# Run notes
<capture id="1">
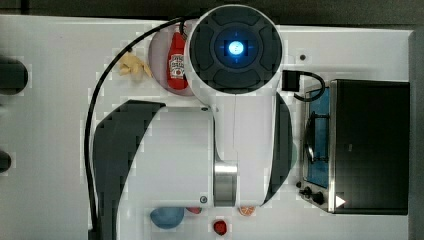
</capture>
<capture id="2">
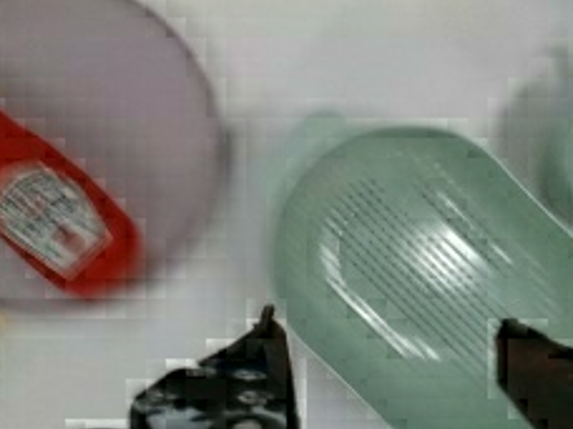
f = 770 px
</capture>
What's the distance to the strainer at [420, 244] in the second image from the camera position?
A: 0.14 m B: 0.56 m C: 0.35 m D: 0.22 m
B
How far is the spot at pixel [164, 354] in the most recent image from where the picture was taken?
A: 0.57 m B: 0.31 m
A
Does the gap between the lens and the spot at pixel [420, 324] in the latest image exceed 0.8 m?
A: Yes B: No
B
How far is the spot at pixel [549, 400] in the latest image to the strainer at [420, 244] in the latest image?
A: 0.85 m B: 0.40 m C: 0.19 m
B
